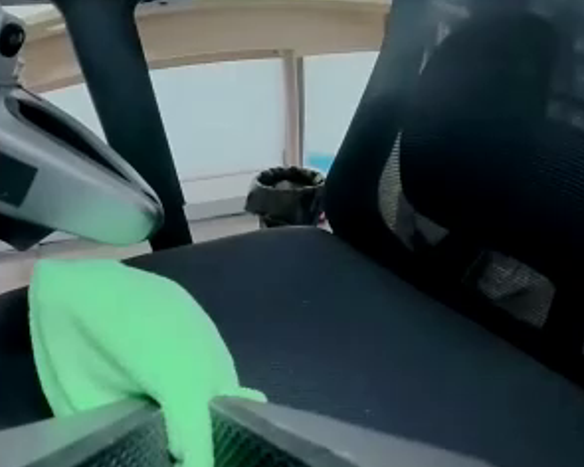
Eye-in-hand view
Is it the case that the black chair seat at (410, 349) is closer to the camera than the bright green cloth at (123, 329)?
no
How far away does point (357, 274) sit from the point where this was shot? Answer in centimetres.
29.8
Tell me the distance between the camera and point (293, 398). Answer in centimetres.
16.5
Point (2, 198) or point (224, 222), farther from camera?
point (224, 222)
In three-dimensional space, how far apart are the bright green cloth at (123, 329) and the black chair seat at (410, 349)? Answer in centimetres.
20.1
How far is point (48, 34) from where the picture was taken? Answer in centimetres.
29.0
If you measured straight from point (383, 34) to point (48, 34) with a ruler, what would you get? Answer in centimetres.
59.8
Please tell me the depth of point (383, 34) as seen from the camera. Answer in centimetres.
56.8
